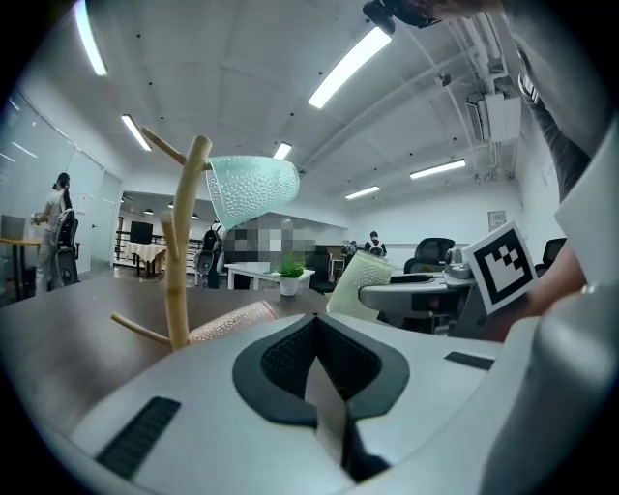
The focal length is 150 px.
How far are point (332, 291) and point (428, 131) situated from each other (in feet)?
11.952

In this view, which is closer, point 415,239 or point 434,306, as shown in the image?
point 434,306

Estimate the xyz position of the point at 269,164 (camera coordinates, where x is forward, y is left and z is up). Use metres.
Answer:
(0.151, 0.047, 0.090)

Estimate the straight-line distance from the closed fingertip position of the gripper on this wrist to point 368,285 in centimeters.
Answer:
8.7

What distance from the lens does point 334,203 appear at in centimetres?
579.9

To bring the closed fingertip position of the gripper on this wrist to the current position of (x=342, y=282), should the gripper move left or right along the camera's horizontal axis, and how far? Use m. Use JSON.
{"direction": "right", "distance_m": 0.035}

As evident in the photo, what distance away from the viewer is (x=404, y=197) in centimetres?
441.8

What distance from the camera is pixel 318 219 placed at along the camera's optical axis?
5527 millimetres

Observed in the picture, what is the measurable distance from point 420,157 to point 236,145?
467.7 centimetres

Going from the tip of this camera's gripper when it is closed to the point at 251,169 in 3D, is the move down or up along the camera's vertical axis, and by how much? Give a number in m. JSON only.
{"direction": "up", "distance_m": 0.131}

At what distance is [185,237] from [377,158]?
422.1cm

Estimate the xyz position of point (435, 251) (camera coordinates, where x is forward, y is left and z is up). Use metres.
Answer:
(0.848, -0.884, -0.060)

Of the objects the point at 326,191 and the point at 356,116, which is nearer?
the point at 356,116

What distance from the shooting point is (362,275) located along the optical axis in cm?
17.7

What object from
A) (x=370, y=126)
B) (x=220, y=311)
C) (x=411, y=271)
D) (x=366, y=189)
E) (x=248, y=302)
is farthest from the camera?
(x=366, y=189)

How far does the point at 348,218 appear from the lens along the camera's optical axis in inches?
245.39

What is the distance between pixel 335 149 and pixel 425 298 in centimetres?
366.0

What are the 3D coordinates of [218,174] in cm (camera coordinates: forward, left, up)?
(11.7, 8.8, 6.5)

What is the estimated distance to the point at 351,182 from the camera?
4.594 metres

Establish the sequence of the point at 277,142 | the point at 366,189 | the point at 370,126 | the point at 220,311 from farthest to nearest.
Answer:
1. the point at 366,189
2. the point at 277,142
3. the point at 370,126
4. the point at 220,311

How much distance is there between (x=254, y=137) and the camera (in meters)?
2.985

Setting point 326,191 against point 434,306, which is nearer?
point 434,306

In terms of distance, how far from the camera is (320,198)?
5489 mm

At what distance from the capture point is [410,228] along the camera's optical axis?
424.2 cm

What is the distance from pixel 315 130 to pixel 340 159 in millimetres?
1099

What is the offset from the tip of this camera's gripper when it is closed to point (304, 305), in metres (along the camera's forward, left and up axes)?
(0.509, 0.038, -0.222)

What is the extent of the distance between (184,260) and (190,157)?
10.4 cm
